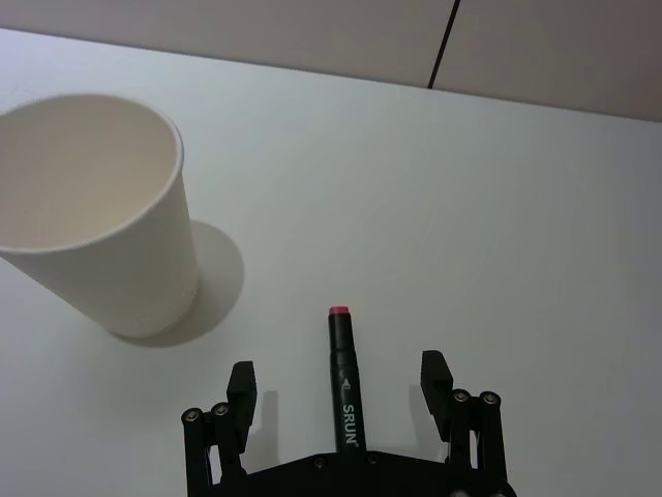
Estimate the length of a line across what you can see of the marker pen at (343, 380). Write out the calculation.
True size: about 1.5 cm
Opposite edges: (331, 381), (359, 379)
Apparent size = sqrt((359 - 331)^2 + (381 - 379)^2) = 28 px
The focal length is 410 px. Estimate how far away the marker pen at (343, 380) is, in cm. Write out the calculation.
Distance from the camera = focal length * true size / apparent size = 410 * 1.5 / 28 = 22.0 cm
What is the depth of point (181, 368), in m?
0.245
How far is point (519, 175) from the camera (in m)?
0.314
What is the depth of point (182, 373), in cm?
24.4
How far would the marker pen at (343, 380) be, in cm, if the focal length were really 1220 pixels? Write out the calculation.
Distance from the camera = focal length * true size / apparent size = 1220 * 1.5 / 28 = 65.4 cm
